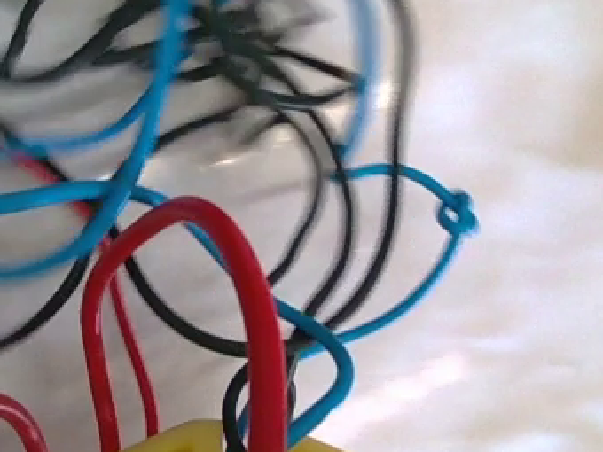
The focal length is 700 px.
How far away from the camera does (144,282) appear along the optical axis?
11.0 centimetres

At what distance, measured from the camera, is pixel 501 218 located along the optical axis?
0.142 meters

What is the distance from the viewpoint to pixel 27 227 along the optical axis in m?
0.105

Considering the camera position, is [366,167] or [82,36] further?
[366,167]

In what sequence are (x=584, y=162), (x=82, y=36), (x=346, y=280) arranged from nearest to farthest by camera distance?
(x=82, y=36)
(x=346, y=280)
(x=584, y=162)

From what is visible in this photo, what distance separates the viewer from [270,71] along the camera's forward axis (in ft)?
0.393

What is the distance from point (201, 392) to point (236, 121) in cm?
4.6

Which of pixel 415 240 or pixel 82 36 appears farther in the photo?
pixel 415 240

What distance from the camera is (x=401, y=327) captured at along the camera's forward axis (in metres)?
0.132

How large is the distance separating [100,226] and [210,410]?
3.7 cm

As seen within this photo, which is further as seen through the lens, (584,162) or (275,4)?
(584,162)

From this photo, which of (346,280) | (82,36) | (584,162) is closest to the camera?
(82,36)

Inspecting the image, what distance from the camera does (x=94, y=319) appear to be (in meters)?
0.096

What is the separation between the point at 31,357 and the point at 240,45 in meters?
0.061

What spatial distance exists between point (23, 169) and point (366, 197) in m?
0.060

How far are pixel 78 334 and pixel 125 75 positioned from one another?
0.042m

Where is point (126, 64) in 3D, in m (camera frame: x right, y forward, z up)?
(-0.028, 0.110, 0.026)

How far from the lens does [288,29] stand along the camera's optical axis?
0.122 metres

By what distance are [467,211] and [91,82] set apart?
74mm

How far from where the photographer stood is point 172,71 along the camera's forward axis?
0.364ft

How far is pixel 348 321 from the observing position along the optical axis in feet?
0.420

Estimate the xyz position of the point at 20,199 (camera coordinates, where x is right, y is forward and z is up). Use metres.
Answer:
(-0.041, 0.098, 0.004)

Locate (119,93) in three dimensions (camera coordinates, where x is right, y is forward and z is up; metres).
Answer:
(-0.029, 0.110, 0.022)
